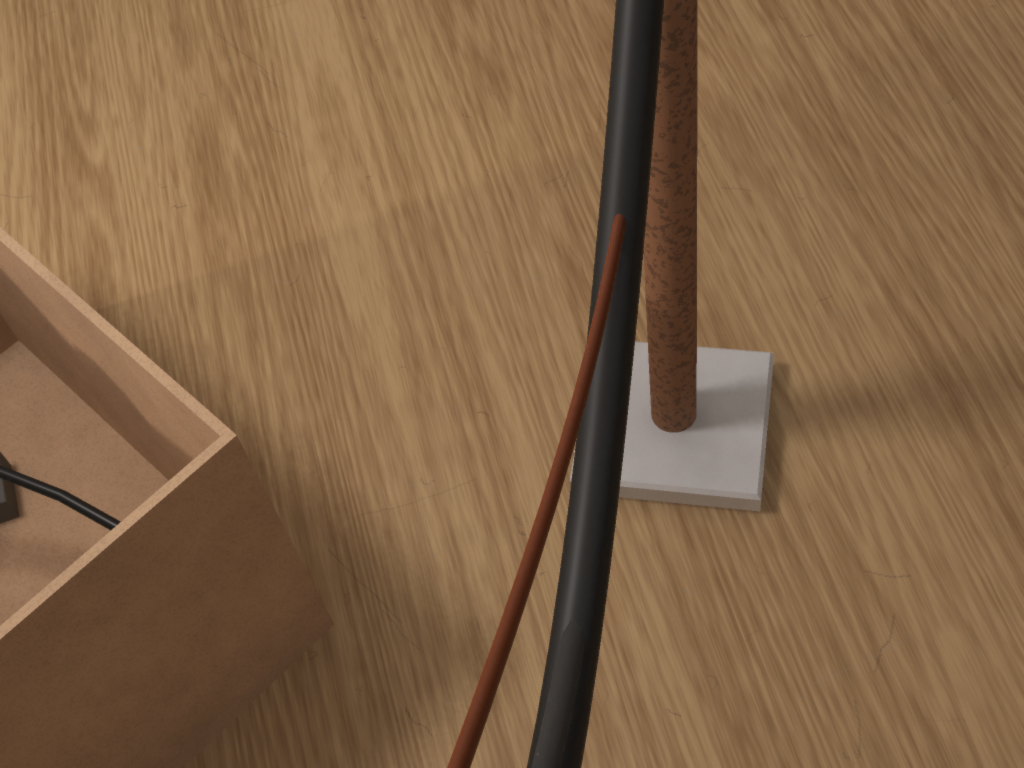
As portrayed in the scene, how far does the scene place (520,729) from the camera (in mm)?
623

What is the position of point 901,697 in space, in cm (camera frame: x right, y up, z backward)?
(16.9, -13.6, -61.2)

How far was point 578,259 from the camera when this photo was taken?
0.764 metres

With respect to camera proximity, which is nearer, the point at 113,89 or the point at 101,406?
the point at 101,406

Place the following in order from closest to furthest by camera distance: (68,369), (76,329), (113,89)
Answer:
1. (76,329)
2. (68,369)
3. (113,89)

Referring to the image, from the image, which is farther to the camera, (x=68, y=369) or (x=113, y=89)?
(x=113, y=89)

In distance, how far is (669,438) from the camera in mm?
679

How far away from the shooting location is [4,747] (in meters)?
0.520

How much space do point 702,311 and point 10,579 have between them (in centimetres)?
37.2

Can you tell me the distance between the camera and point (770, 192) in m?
0.775

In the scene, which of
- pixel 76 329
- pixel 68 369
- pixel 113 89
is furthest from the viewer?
pixel 113 89

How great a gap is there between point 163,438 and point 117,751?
0.444 feet

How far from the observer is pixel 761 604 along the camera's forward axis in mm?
643

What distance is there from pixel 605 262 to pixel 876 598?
1.027ft

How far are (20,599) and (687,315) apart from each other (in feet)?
1.143

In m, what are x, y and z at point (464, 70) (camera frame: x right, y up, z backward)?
(-0.029, 0.189, -0.853)

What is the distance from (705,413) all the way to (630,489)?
0.176ft

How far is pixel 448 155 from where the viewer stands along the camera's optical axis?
0.816 m

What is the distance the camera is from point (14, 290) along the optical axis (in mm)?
653

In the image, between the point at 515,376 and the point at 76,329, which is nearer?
the point at 76,329

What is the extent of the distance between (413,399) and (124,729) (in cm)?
22.7

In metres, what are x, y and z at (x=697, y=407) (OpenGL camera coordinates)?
(0.090, -0.011, -0.687)

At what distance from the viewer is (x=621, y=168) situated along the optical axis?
1.313ft
